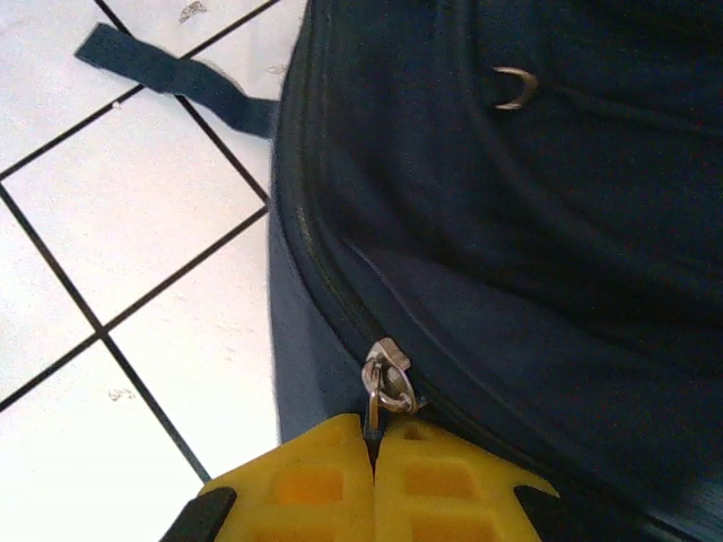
Query: Tell me the distance from the viewpoint to the spot at x=227, y=95. (in centimeters) A rough figure will do.
Result: 24 cm, roughly.
Query: Report the depth value at the spot at x=120, y=361. (in centimeters) A rough figure will do.
Result: The camera is 20 cm from the spot at x=120, y=361.
Query: Report the depth value at the spot at x=393, y=414. (in centimeters) A rough figure will do.
Result: I'd estimate 9 cm.
